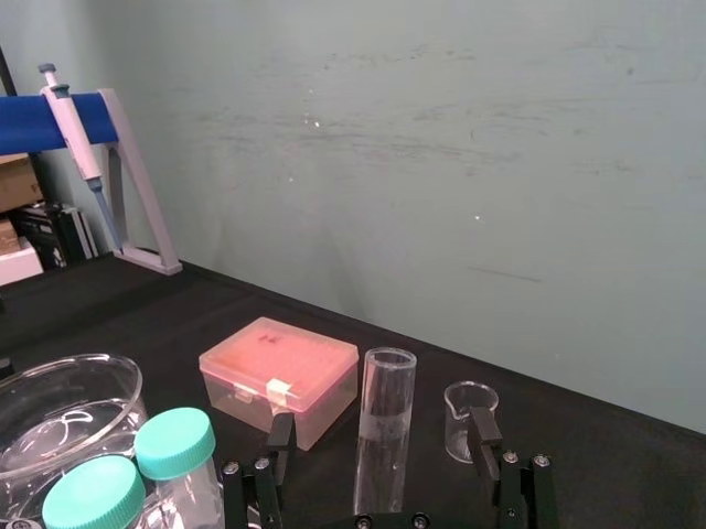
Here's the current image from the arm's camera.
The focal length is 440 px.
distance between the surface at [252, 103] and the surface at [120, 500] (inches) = 34
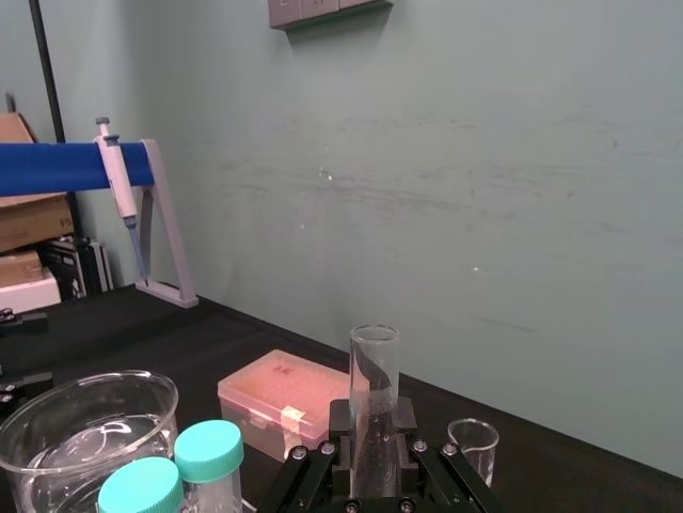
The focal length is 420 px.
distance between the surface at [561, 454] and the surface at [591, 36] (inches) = 20
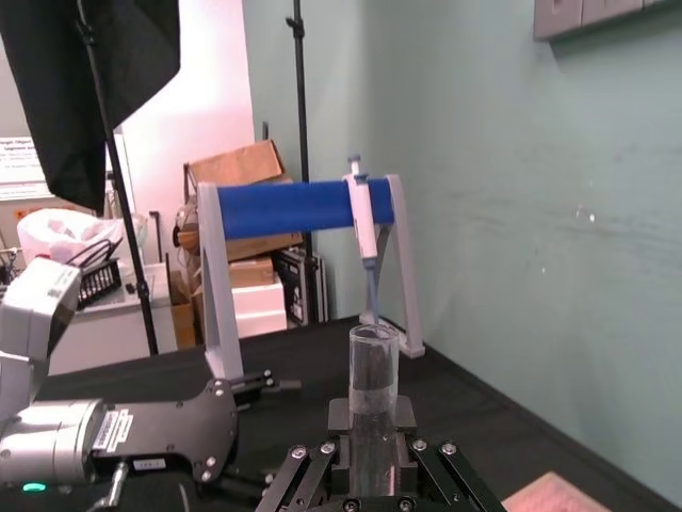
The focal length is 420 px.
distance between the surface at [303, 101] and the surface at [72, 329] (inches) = 32
